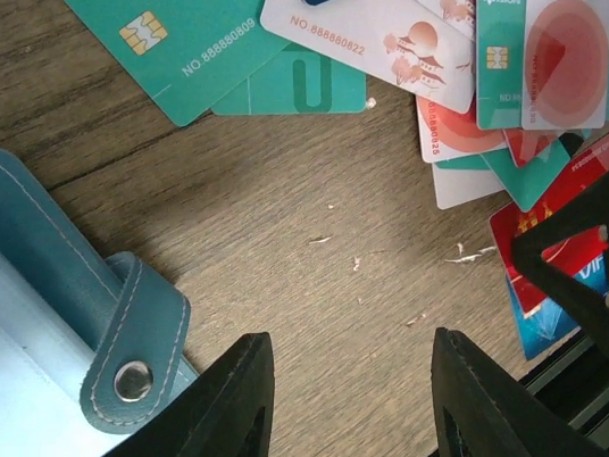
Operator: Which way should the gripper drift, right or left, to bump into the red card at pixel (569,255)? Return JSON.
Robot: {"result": "right"}
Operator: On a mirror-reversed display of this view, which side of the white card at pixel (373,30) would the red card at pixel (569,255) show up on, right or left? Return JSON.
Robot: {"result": "left"}
